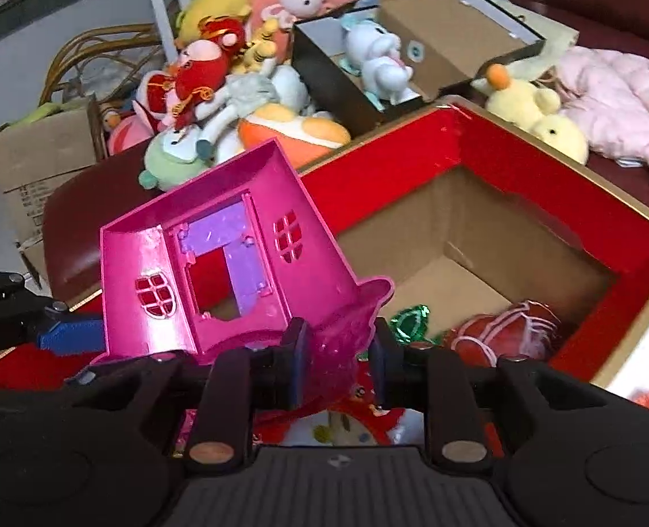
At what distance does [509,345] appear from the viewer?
0.390 metres

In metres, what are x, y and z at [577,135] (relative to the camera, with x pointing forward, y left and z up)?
(0.586, -0.404, 0.198)

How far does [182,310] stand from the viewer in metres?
0.175

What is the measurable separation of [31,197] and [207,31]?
0.742 m

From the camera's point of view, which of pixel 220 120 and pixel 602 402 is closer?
pixel 602 402

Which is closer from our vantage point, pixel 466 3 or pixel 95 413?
pixel 95 413

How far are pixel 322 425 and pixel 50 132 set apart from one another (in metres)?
1.077

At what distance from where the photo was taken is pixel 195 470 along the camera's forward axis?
0.184 feet

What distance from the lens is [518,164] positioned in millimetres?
351

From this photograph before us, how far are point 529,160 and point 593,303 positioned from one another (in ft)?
0.518

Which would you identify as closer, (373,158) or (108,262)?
(108,262)

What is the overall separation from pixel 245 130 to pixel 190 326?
2.149ft

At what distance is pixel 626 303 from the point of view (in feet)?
0.830

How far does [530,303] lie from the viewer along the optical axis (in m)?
0.422

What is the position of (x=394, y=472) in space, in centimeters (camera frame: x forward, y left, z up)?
(5.6, -1.0, -3.0)

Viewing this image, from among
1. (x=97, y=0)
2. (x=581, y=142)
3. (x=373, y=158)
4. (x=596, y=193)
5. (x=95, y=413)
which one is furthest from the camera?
(x=97, y=0)

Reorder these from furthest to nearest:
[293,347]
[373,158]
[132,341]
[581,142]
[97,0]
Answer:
[97,0] > [581,142] > [373,158] > [132,341] > [293,347]

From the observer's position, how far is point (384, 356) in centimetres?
10.3

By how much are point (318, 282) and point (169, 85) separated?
0.993 meters

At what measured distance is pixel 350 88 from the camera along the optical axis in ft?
2.371

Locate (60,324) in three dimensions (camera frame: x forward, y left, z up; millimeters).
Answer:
(154, 108, -27)

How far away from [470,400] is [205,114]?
33.09 inches

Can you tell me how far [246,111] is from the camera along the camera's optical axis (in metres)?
0.780
